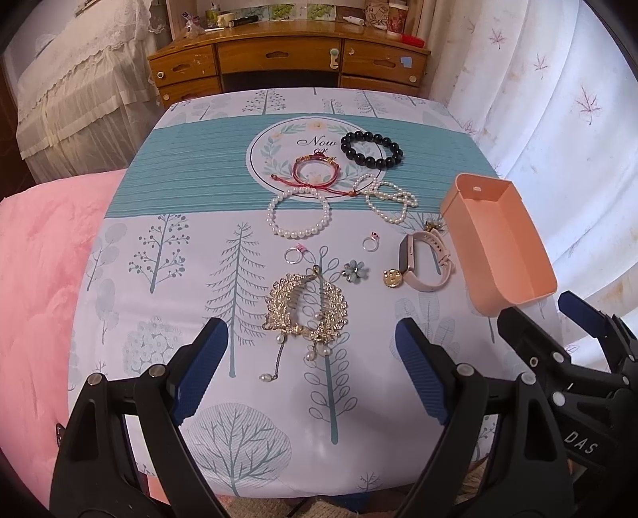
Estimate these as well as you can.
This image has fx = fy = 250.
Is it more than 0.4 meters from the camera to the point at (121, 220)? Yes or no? no
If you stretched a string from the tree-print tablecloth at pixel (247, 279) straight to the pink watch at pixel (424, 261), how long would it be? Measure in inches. 6.7 inches
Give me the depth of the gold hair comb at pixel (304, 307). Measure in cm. 20.1 centimeters
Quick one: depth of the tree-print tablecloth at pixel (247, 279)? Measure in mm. 211 millimeters
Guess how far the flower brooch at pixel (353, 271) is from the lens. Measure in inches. 8.5 inches
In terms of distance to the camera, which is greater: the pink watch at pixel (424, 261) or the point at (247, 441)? the pink watch at pixel (424, 261)
